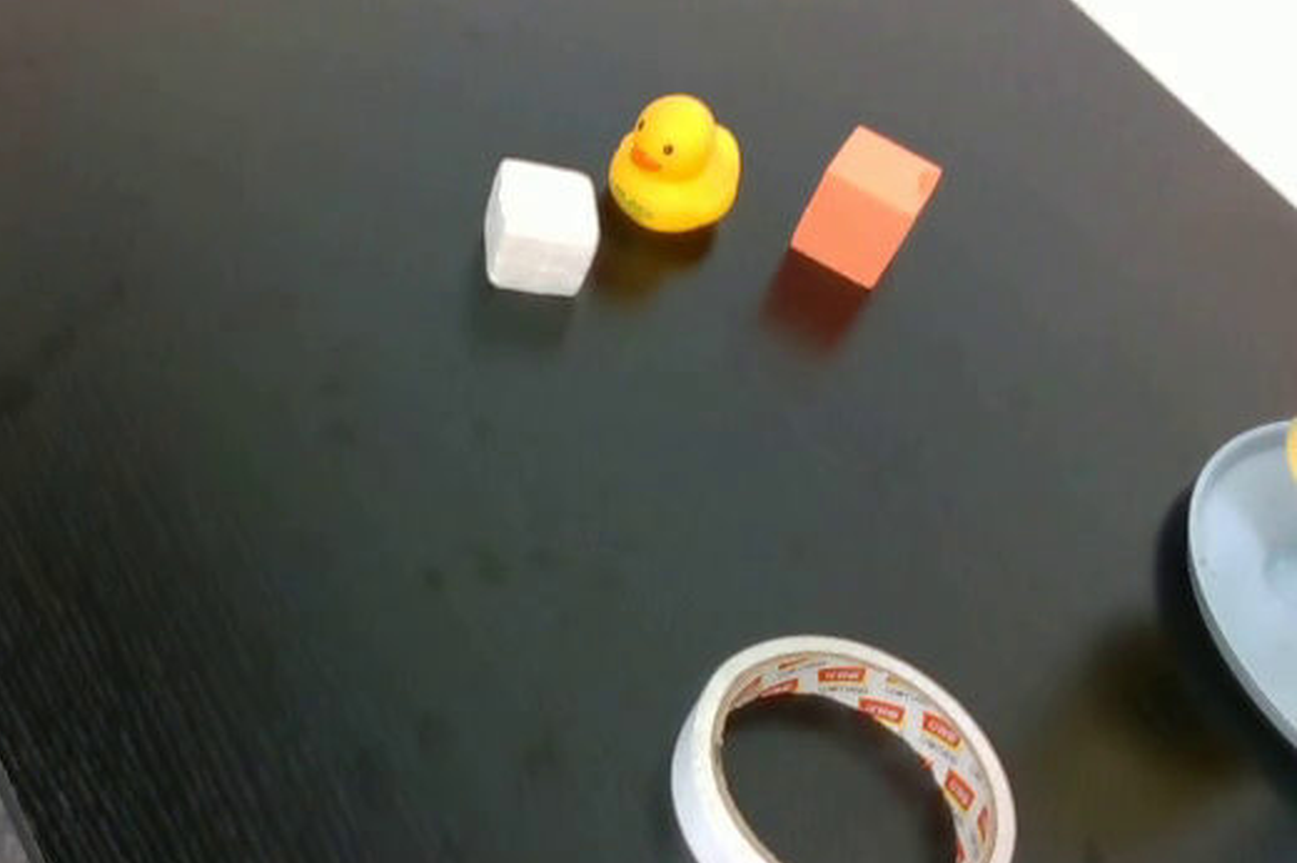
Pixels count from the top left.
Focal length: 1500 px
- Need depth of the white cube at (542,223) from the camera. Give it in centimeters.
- 47 cm or so.
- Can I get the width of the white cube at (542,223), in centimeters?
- Roughly 4 cm.
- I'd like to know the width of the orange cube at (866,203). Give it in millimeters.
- Approximately 34 mm.
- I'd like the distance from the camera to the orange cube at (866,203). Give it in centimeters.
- 51 cm or so.
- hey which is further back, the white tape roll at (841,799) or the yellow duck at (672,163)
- The yellow duck is further away.
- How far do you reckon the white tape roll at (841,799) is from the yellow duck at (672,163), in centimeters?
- The distance is about 22 cm.
